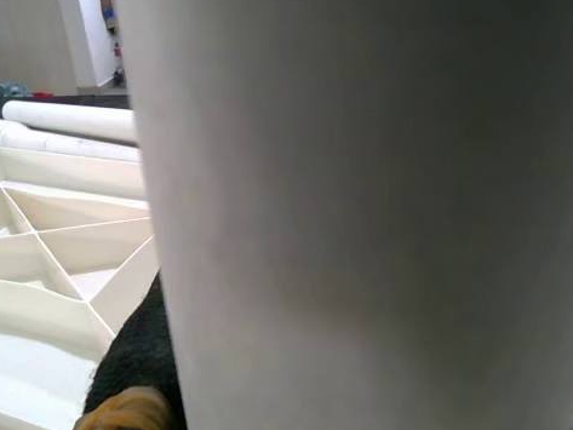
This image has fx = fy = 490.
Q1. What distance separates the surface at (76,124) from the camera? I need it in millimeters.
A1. 456 millimeters.

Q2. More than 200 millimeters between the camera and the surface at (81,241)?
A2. Yes.

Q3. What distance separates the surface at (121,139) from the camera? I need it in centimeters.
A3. 44.0 centimeters.

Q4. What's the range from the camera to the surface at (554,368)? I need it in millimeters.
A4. 61 millimeters.

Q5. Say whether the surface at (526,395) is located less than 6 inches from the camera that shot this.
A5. Yes.

